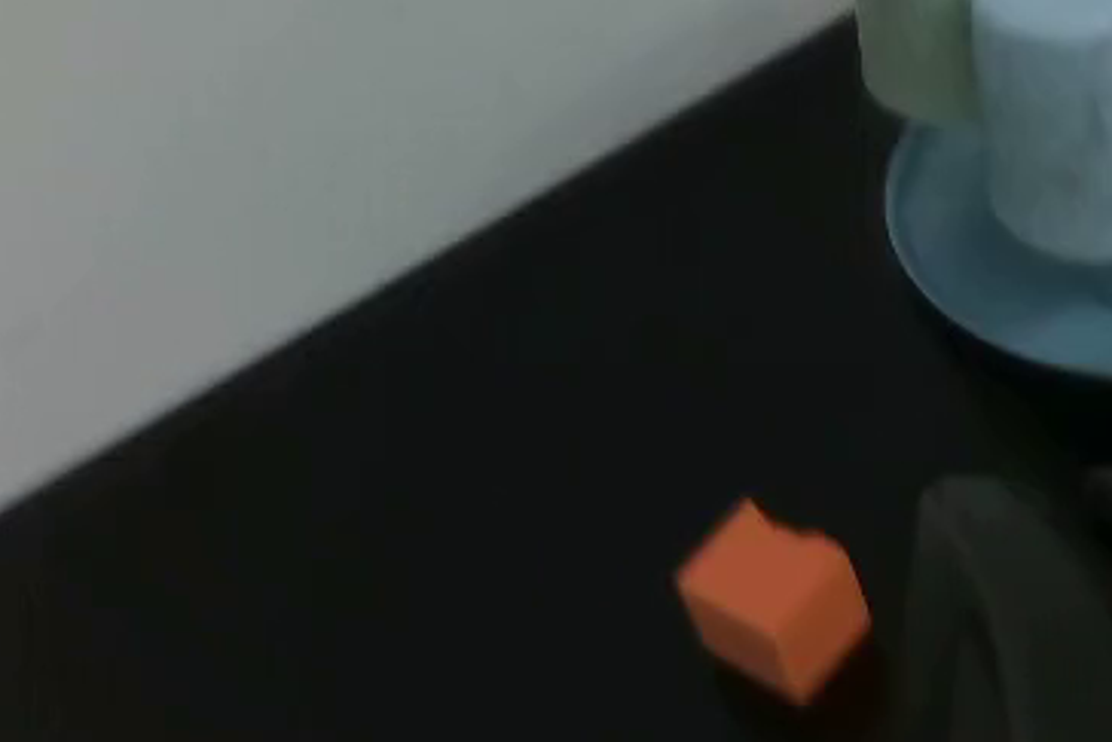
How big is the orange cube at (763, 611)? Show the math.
True size ≈ 5.1 cm
Edge pixels: (723, 659), (827, 539)
Size in the image = sqrt((827 - 723)^2 + (659 - 539)^2) = 159 px
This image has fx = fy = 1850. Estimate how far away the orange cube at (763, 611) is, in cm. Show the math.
Depth = focal length * true size / size in the image = 1850 * 5.1 / 159 = 59.3 cm
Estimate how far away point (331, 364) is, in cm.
78.4
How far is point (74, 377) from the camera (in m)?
0.782
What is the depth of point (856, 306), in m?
0.695
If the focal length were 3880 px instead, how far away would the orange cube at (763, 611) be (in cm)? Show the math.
Depth = focal length * true size / size in the image = 3880 * 5.1 / 159 = 124.5 cm
